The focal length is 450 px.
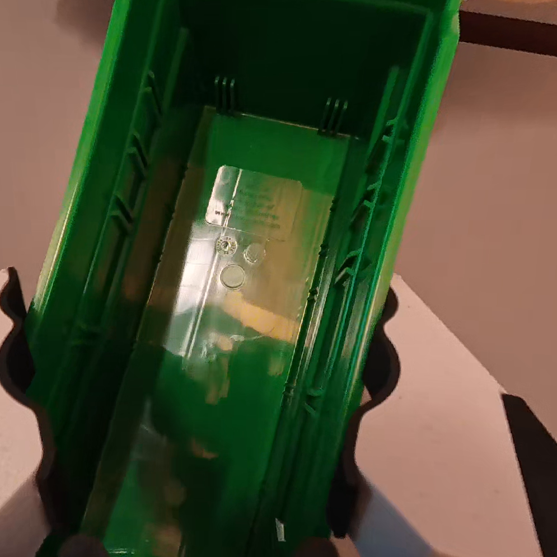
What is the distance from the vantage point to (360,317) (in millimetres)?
130

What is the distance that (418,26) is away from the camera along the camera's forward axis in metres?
0.178

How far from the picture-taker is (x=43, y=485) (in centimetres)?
6.2

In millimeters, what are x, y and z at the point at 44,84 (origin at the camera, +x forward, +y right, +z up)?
(318, -178, 145)

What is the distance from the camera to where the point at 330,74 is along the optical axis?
20.9cm

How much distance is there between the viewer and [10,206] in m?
0.307

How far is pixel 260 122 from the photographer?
0.241 meters

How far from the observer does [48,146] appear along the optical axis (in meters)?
0.313

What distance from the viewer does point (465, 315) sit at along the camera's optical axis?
1.043 feet

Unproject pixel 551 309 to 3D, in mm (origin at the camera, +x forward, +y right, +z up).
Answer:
(321, 165, -21)

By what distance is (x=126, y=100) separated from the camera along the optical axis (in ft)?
0.493
